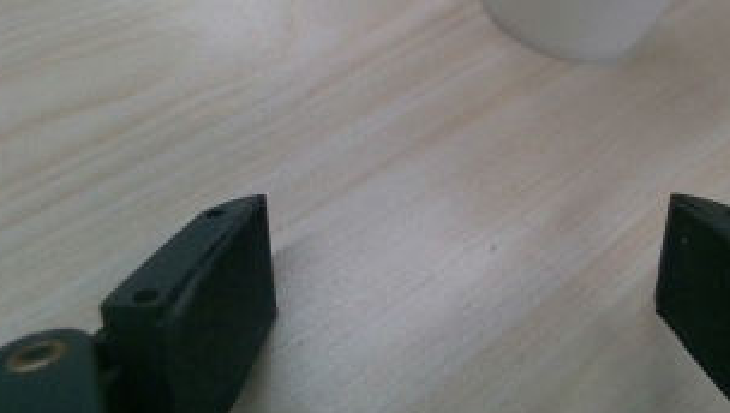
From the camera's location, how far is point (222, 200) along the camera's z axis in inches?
4.78

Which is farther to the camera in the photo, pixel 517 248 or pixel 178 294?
pixel 517 248

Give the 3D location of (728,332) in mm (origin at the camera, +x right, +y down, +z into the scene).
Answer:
(50, 18, 68)

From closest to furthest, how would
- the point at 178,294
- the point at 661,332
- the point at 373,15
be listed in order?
the point at 178,294, the point at 661,332, the point at 373,15

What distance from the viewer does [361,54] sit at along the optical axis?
0.477ft

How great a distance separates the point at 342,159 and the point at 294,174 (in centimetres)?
1.2

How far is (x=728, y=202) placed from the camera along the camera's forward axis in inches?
4.90

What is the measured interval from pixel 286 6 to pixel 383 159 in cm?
5.9

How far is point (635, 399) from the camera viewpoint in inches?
3.97

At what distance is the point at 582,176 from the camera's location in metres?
0.127

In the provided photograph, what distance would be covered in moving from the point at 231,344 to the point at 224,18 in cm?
10.4

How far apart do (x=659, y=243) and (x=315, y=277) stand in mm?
81

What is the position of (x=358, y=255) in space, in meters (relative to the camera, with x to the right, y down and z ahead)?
(-0.001, 0.011, 0.115)

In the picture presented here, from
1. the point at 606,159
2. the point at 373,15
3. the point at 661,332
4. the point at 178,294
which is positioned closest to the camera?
the point at 178,294

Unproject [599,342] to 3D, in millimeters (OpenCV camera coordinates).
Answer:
(50, 29, 106)

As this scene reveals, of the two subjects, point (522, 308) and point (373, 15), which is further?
point (373, 15)

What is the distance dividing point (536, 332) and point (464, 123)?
0.185 feet

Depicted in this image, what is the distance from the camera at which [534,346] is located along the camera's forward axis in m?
0.106

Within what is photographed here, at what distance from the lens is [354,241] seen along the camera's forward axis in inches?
4.61

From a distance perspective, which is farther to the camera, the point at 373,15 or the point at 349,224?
the point at 373,15

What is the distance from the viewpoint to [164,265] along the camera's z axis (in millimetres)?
71

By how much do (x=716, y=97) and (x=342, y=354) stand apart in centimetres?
13.0

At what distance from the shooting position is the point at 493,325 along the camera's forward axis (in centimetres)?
10.8
